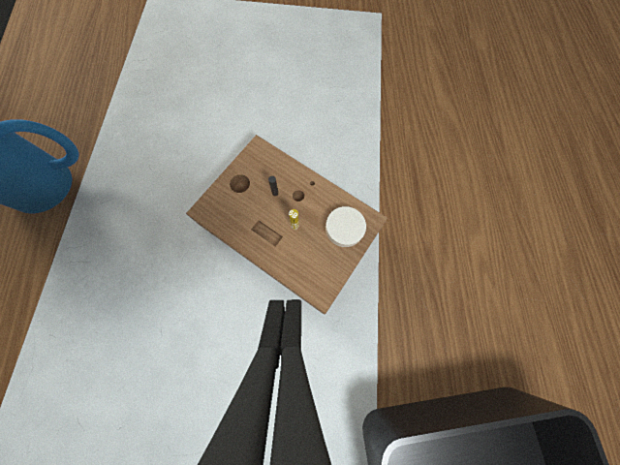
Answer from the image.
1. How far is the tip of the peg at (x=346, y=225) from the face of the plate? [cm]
1
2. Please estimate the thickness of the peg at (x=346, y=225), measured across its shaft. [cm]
4
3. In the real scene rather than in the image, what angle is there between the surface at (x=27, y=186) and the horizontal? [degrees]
90
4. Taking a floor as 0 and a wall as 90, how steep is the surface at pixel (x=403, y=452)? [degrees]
0
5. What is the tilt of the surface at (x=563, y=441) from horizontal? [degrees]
90
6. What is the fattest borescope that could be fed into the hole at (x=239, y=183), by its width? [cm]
2
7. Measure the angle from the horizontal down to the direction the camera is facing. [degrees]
73
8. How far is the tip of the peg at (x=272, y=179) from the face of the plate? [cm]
3
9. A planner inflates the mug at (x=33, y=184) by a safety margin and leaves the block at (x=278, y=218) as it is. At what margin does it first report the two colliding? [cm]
13
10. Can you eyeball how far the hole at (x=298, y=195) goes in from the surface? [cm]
1
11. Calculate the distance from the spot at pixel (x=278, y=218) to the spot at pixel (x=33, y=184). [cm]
24
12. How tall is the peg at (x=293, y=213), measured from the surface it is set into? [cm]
3
